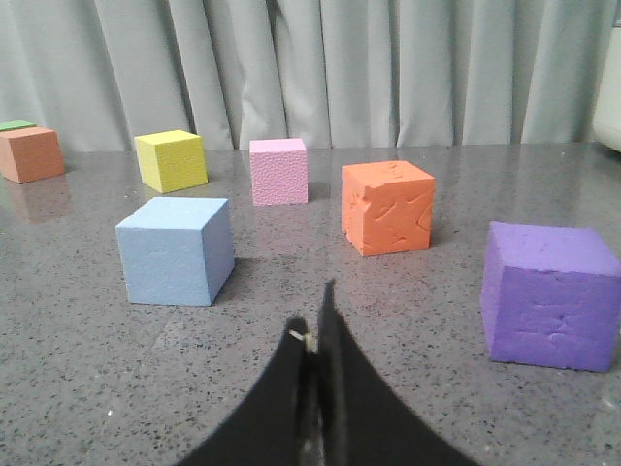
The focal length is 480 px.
Tell me whether the jaws would still fall short of the smooth blue block at (177, 249) once pushed 30 cm along their axis. True or false? False
Am I to the right of the smooth blue block at (177, 249), meaning I should slide left? True or false? True
